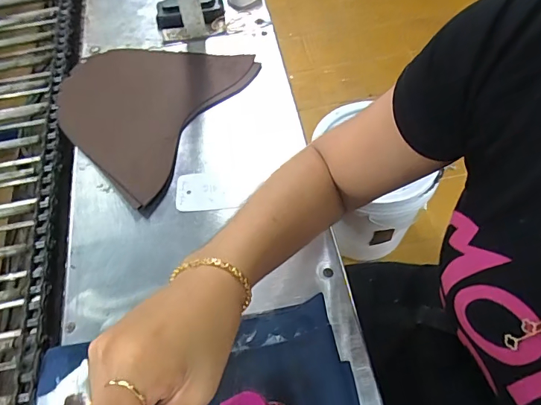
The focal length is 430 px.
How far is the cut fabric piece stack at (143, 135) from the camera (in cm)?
60.3
